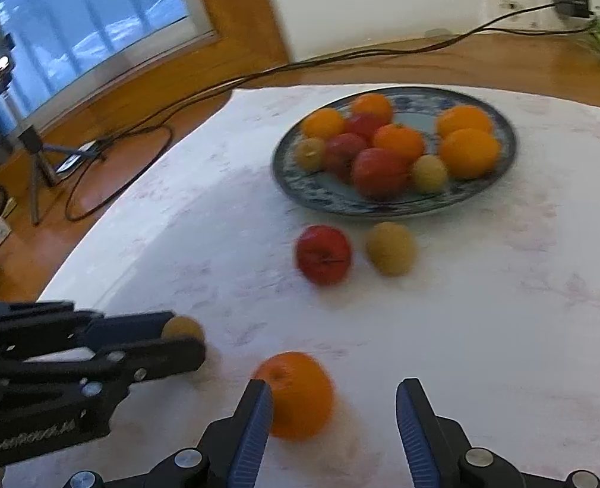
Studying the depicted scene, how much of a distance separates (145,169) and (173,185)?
4.30 inches

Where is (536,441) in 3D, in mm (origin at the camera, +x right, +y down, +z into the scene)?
(94, 76, 107)

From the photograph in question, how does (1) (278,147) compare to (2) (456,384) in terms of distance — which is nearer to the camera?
(2) (456,384)

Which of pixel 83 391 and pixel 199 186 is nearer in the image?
pixel 83 391

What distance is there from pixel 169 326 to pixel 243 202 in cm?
12.2

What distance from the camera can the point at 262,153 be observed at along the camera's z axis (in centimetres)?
32.2

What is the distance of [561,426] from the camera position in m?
0.11

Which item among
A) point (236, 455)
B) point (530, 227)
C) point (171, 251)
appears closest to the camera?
point (236, 455)

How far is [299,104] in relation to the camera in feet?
1.28

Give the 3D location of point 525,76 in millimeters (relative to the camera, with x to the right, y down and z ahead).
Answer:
(253, -208, 337)

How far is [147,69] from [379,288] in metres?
0.58

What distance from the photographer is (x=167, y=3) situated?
67.3cm

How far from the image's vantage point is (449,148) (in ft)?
0.67

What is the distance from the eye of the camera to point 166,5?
67.4cm

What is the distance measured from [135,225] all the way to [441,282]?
0.864 feet

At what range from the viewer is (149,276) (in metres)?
0.25

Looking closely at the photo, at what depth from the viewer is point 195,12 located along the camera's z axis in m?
0.54
